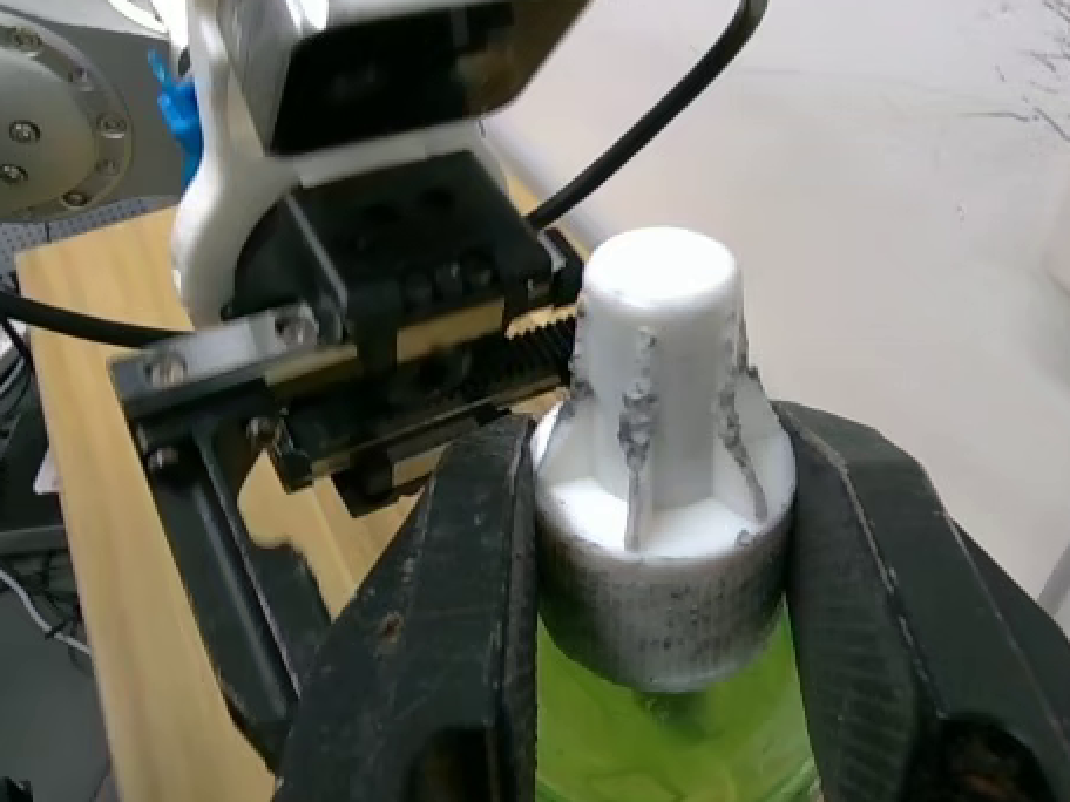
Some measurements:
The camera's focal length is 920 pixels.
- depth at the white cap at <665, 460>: 0.08 m
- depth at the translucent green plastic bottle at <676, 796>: 0.10 m
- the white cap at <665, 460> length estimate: 0.04 m
